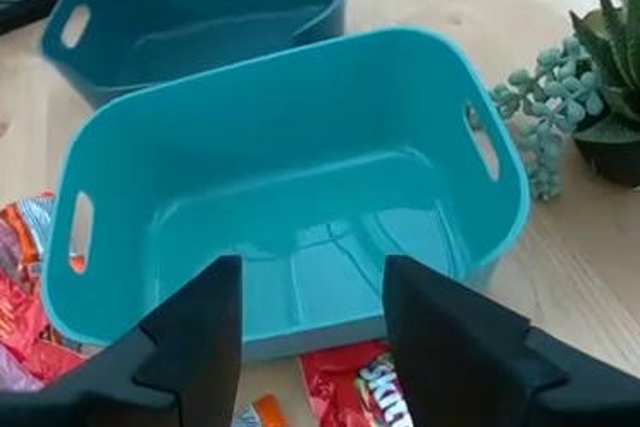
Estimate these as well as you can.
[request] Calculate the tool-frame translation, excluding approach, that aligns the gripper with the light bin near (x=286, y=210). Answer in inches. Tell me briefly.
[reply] Move the gripper 0.1 in right and 3.0 in down.
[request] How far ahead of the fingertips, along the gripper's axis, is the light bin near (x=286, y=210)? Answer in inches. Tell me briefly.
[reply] 8.0 in along the approach axis.
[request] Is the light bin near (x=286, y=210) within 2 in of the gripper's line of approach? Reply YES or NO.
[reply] NO
